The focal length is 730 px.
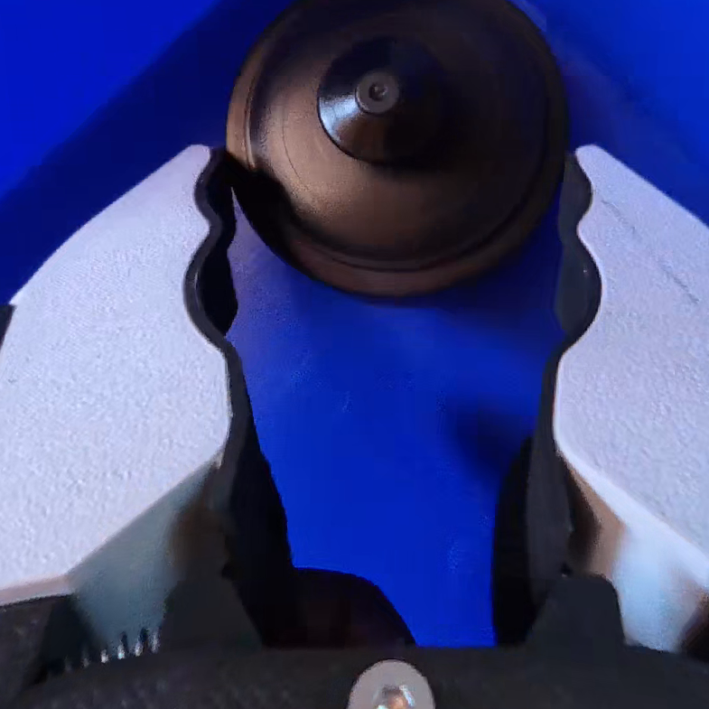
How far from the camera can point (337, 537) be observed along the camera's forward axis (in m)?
0.163

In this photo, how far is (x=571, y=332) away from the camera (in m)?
0.105

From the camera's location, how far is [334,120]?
0.115m

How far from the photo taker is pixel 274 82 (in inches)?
4.85

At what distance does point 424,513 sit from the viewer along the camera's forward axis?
6.29 inches

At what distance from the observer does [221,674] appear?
5.8 cm

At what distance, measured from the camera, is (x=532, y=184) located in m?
0.124

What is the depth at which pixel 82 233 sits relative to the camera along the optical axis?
0.339ft

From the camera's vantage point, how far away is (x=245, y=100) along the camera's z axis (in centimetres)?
12.7
